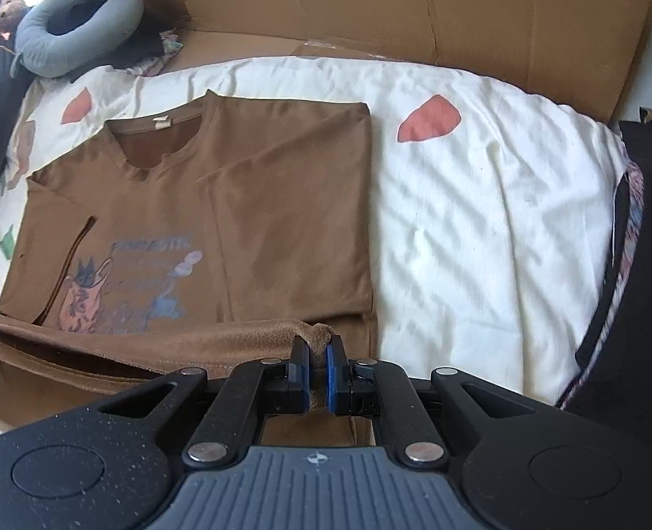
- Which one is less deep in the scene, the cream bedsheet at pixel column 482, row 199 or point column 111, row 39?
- The cream bedsheet at pixel column 482, row 199.
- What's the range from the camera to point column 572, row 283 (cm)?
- Around 25.3 cm.
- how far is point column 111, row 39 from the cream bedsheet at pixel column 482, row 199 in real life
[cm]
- Around 64.0 cm.
